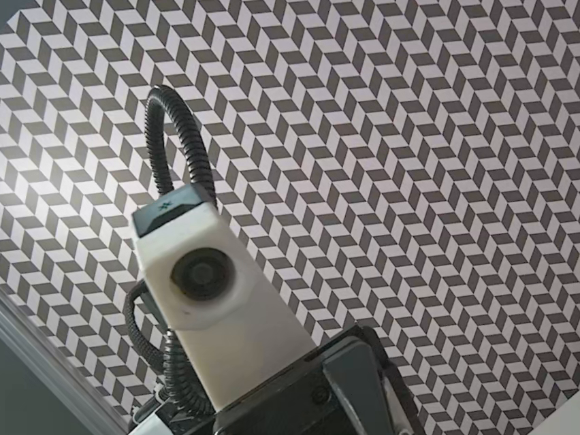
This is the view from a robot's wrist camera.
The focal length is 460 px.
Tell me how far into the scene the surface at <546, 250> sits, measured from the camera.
The surface at <546, 250> sits about 66.6 centimeters away.

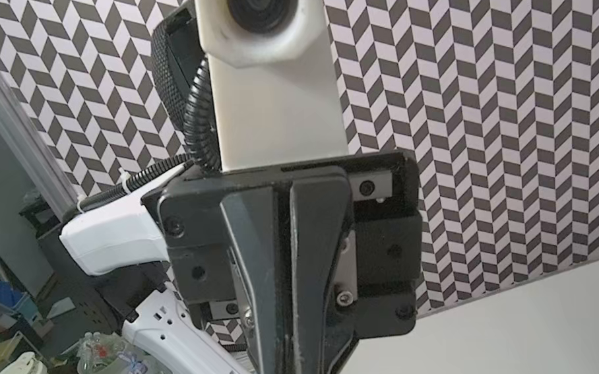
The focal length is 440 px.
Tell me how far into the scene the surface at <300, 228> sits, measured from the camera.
The surface at <300, 228> sits about 13.7 centimeters away.

